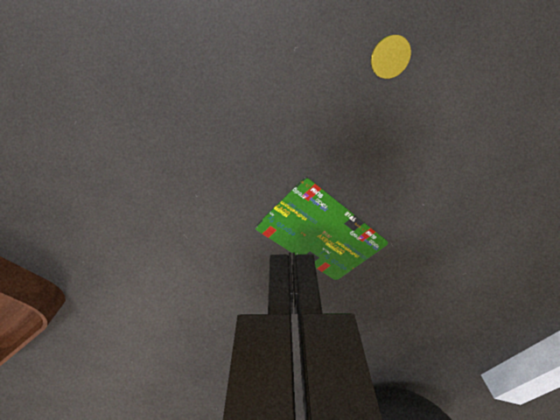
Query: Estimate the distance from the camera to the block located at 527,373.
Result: Approx. 28.8cm
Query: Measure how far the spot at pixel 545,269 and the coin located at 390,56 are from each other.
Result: Approx. 22.3cm
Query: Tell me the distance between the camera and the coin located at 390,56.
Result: Approx. 13.5cm
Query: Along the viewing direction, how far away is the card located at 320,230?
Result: Approx. 19.8cm
